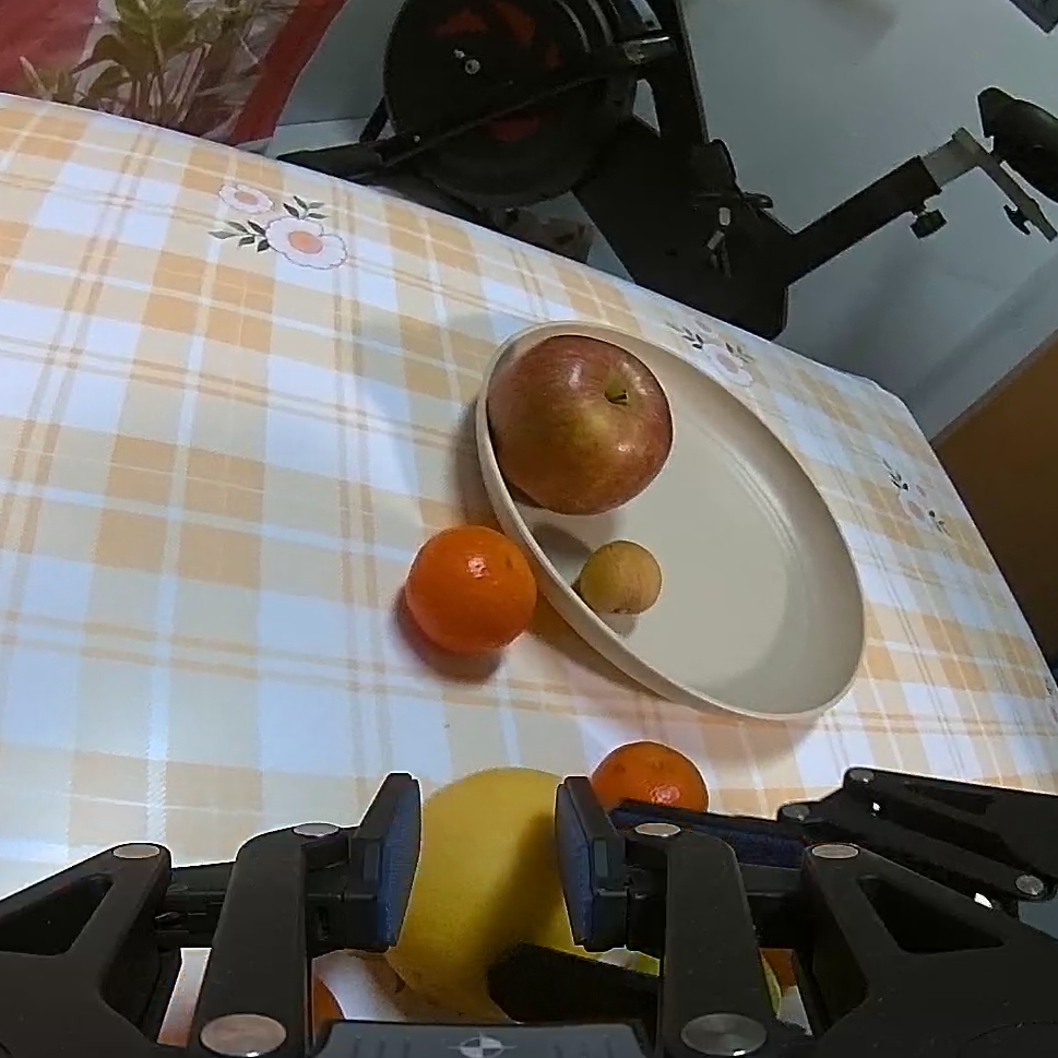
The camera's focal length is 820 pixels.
distance camera to the small yellow-brown fruit @ (x=618, y=579) ... 28 centimetres
further back: the beige plate or the red apple ... the beige plate
the small yellow-brown fruit @ (x=618, y=579) grasp width ... 3 centimetres
the red apple_width ... 6 centimetres
